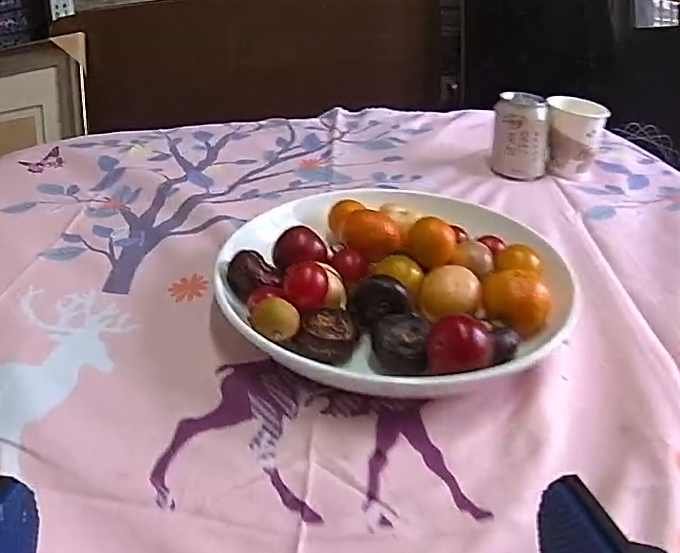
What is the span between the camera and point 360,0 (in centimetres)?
130.9

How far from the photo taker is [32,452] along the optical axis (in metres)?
0.309

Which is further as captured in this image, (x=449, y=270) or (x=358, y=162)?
(x=358, y=162)

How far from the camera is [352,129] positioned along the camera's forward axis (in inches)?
31.59

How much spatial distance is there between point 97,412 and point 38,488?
0.066m

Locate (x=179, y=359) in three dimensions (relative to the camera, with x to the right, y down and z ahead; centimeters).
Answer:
(-10.6, 5.4, 39.4)

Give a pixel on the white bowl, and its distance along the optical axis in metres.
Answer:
(555, 320), 0.391 metres

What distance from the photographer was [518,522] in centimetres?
28.0

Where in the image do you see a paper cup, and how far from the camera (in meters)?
(578,137), 0.648 meters

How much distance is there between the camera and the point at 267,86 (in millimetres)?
1360

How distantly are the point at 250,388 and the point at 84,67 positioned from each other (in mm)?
1188

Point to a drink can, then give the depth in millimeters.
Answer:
(520, 137), 653 millimeters

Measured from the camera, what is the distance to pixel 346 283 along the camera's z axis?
0.436 m

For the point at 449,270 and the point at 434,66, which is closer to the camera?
the point at 449,270

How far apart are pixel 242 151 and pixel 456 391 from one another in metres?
0.492

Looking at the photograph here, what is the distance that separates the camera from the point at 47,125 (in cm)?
125.7

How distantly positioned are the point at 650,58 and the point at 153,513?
1513 mm

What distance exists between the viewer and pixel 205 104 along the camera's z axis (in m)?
1.354

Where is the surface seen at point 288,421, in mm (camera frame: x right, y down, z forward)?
(-29, 83, 346)
